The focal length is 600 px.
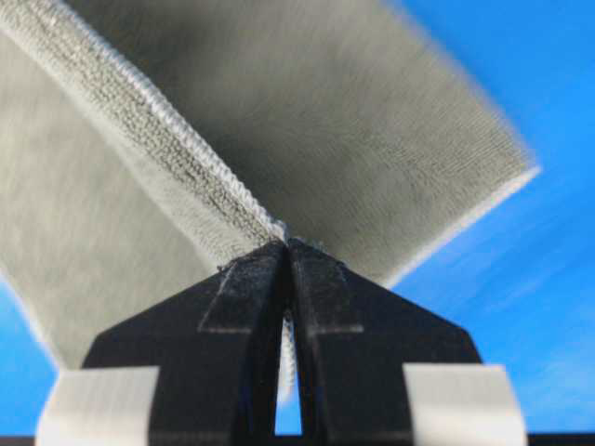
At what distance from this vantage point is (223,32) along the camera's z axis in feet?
0.866

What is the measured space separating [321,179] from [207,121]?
0.057 m

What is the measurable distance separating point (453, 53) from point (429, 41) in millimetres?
11

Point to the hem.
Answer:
(202, 150)

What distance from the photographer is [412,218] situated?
26.0cm

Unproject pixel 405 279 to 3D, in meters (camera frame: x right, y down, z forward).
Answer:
(0.049, 0.021, 0.265)

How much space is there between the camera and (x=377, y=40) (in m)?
0.257

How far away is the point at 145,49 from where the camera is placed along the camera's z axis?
0.873ft

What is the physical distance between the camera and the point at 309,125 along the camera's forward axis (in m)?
0.263

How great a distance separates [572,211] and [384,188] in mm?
79

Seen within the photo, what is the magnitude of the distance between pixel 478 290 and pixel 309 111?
0.107 m

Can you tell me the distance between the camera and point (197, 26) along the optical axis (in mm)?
264

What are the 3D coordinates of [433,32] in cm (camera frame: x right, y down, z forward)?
(6.0, -8.5, 25.7)

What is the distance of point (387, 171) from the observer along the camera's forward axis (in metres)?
0.260

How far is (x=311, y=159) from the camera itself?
26.4cm
